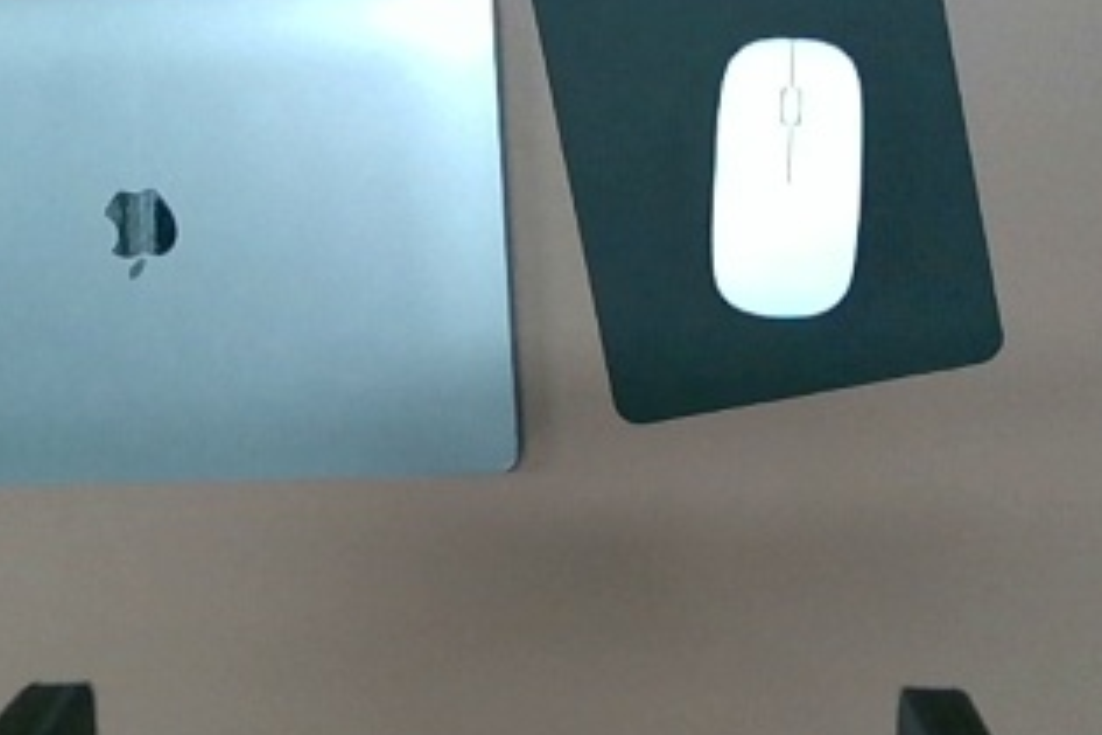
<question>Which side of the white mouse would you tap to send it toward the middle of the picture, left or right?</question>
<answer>right</answer>
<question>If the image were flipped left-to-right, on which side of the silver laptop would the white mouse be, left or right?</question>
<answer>left</answer>
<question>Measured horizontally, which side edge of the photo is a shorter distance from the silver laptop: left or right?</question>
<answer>left</answer>
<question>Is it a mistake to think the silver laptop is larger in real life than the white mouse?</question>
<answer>no</answer>
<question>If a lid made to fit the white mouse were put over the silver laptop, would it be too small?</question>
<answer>yes</answer>
